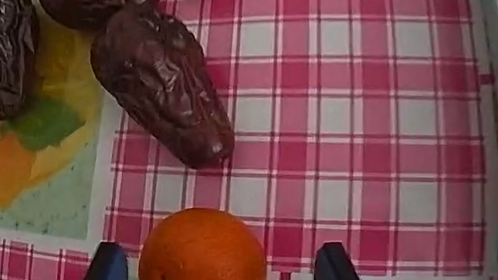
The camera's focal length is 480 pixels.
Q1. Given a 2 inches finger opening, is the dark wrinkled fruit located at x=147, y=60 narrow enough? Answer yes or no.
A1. Yes.

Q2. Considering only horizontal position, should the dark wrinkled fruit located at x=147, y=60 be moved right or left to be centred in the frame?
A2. right

